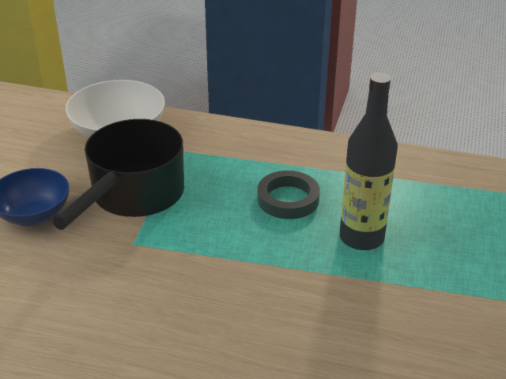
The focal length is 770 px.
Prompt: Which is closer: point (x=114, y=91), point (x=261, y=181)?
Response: Point (x=261, y=181).

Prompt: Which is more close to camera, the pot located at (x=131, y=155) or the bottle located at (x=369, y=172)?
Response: The bottle.

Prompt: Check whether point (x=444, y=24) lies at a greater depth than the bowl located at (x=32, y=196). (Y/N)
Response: Y.

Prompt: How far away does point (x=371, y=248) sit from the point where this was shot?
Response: 126 cm.

